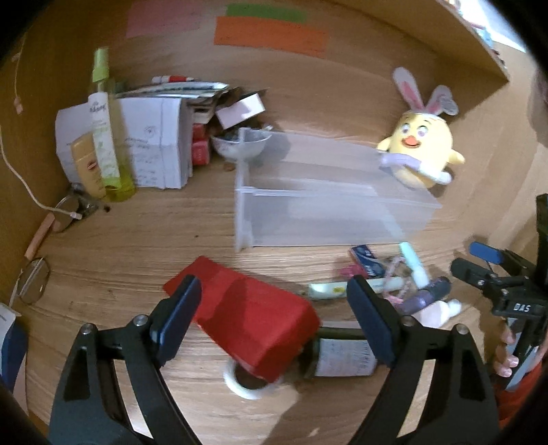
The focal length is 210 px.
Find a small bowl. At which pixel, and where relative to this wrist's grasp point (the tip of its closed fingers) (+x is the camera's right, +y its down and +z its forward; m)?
(240, 145), offset (-0.038, -0.121, 0.099)

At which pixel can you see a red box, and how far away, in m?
[247, 315], 0.121 m

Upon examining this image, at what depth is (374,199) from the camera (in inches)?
7.49

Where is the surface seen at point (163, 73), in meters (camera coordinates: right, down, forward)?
(-0.202, -0.273, 0.277)

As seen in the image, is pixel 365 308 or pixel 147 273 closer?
pixel 365 308

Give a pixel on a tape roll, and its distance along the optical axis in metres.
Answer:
(250, 382), 0.121 metres

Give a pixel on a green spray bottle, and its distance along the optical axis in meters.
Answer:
(106, 137), 0.185 meters

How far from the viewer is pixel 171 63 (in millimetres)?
268

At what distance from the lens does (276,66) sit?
313mm

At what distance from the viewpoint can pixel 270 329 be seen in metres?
0.109

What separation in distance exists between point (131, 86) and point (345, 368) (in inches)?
19.86

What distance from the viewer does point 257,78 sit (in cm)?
32.5

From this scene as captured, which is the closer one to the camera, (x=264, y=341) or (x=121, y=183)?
(x=264, y=341)

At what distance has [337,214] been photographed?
0.200 m

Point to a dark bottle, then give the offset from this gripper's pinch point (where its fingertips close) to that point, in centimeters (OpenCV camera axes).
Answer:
(343,356), offset (4.5, 5.2, -2.1)

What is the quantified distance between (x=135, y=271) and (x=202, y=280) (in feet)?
0.268

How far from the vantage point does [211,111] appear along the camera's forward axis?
0.907ft

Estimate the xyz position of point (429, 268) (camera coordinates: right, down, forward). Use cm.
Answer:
(21.6, 6.6, 22.6)

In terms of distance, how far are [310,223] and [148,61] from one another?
403mm

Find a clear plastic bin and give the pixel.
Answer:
(329, 209)

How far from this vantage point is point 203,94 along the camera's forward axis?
22.3 centimetres

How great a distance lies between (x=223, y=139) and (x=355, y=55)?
1.054 feet
